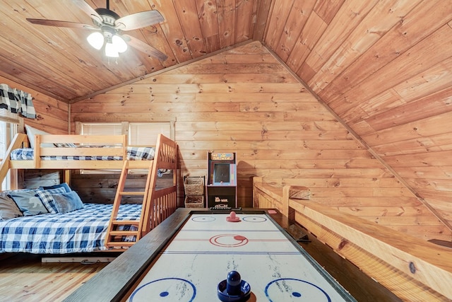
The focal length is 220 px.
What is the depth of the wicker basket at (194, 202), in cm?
321.3
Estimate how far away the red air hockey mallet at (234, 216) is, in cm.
131.3
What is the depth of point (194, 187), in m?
3.20
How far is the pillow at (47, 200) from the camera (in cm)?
276.6
